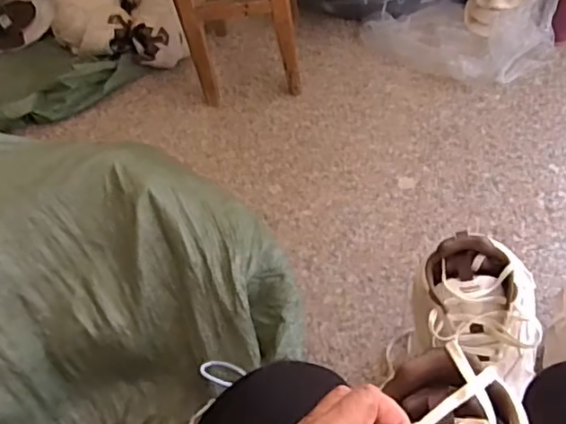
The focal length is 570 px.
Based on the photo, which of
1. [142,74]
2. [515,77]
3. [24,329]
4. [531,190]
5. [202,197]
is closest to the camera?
[24,329]

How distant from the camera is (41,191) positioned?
2.726 feet

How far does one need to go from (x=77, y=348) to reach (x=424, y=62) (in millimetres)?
930

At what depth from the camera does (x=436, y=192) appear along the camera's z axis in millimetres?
1050

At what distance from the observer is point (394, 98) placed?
4.022 feet

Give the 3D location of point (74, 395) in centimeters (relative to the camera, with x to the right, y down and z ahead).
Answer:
(-29.2, 25.7, 86.2)

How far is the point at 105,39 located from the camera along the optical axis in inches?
53.08

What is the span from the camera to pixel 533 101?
45.84 inches

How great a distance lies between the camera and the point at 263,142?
119.3 centimetres

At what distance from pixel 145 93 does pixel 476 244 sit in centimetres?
94.6

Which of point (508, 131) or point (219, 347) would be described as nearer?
point (219, 347)

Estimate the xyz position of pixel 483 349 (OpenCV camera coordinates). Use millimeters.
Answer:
(226, 154, 631)

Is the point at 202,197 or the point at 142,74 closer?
the point at 202,197

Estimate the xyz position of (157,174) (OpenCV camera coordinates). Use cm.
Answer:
(-18.6, -5.8, 87.6)

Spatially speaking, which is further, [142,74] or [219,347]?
[142,74]

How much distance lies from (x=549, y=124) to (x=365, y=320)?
0.59 meters

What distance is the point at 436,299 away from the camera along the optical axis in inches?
24.88

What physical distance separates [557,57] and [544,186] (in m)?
0.40

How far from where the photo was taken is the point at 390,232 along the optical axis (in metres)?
1.01

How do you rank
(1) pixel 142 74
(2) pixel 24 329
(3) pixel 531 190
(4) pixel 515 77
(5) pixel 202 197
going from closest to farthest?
(2) pixel 24 329 < (5) pixel 202 197 < (3) pixel 531 190 < (4) pixel 515 77 < (1) pixel 142 74

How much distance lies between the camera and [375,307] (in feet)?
3.02

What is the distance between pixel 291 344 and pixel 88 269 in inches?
11.94

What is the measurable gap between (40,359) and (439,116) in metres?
0.84
